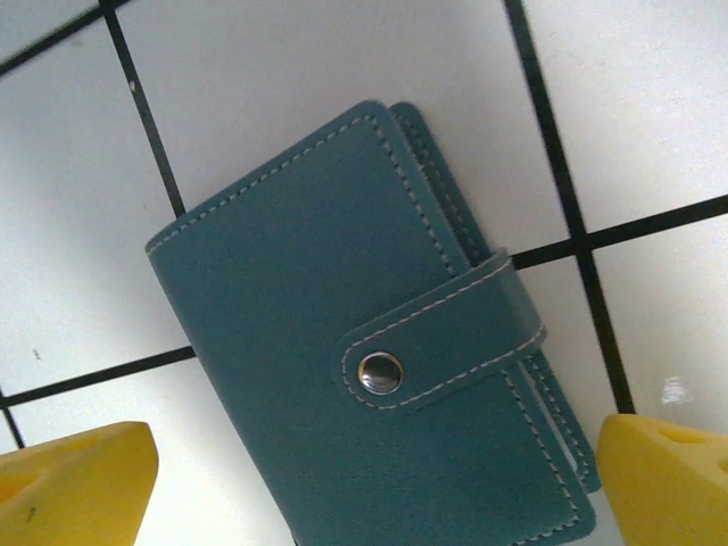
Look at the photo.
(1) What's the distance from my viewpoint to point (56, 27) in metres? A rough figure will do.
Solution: Somewhere near 0.13 m.
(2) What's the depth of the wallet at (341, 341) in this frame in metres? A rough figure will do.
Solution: I'd say 0.10 m.
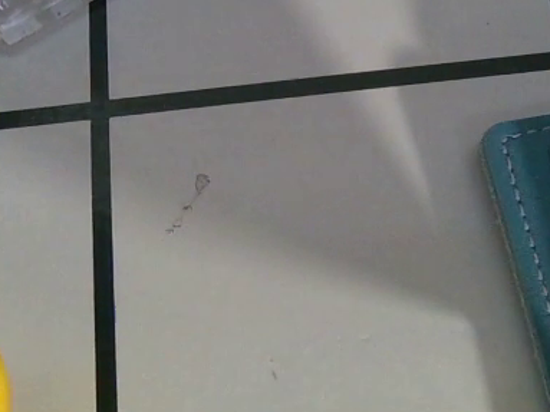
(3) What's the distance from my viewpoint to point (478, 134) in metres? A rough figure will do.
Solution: Somewhere near 0.11 m.
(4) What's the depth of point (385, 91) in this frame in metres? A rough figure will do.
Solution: I'd say 0.12 m.
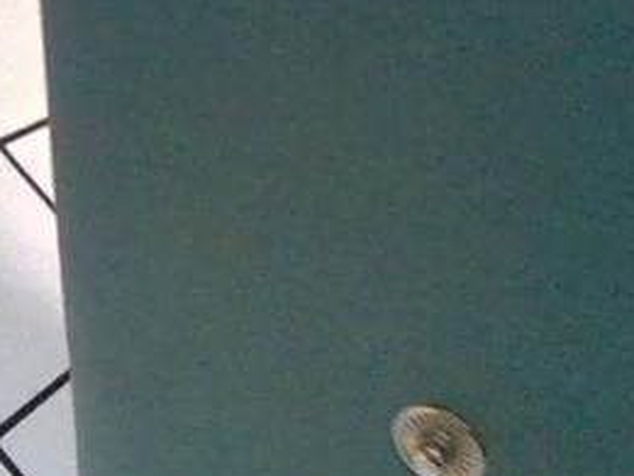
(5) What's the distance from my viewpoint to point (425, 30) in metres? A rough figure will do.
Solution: Somewhere near 0.07 m.
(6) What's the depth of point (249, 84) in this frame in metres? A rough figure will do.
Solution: I'd say 0.08 m.
